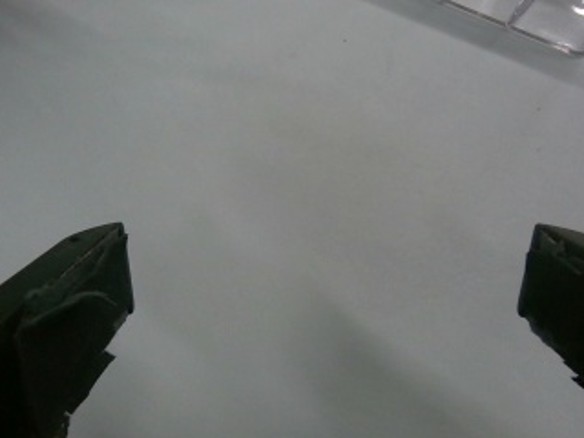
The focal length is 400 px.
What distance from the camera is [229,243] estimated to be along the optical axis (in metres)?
0.165

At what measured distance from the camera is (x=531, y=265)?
0.278 feet

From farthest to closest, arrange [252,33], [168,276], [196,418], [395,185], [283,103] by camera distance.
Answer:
[252,33]
[283,103]
[395,185]
[168,276]
[196,418]

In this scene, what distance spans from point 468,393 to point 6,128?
237 millimetres

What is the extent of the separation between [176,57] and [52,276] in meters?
0.188

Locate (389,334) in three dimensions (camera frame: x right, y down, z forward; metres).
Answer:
(0.036, 0.043, 0.147)

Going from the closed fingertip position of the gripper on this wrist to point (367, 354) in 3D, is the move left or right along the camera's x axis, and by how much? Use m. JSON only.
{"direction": "right", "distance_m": 0.020}

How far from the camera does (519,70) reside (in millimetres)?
214

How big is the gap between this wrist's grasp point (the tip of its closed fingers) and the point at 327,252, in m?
0.051

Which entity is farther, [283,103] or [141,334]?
[283,103]

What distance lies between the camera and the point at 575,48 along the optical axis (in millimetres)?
218

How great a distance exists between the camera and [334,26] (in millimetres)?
231

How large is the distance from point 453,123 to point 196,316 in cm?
15.0

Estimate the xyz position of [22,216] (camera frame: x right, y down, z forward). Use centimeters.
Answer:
(-11.8, -0.1, 17.1)

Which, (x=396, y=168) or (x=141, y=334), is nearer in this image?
(x=141, y=334)

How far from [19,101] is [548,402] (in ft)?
0.890

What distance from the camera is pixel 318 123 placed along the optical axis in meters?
0.196

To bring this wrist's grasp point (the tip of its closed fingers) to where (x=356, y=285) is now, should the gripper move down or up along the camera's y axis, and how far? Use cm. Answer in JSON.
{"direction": "down", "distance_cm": 2.0}

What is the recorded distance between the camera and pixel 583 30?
22.3 cm

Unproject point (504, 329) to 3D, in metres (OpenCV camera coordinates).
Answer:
(0.079, 0.041, 0.148)

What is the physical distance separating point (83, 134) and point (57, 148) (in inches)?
0.54

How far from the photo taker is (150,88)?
208 millimetres

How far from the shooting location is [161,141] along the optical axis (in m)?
0.191

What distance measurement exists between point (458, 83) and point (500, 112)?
1.05 inches

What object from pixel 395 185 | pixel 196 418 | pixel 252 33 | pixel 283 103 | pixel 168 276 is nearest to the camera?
pixel 196 418

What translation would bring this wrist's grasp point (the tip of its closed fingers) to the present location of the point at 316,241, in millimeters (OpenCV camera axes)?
(3, 3, 53)

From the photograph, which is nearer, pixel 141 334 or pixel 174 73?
pixel 141 334
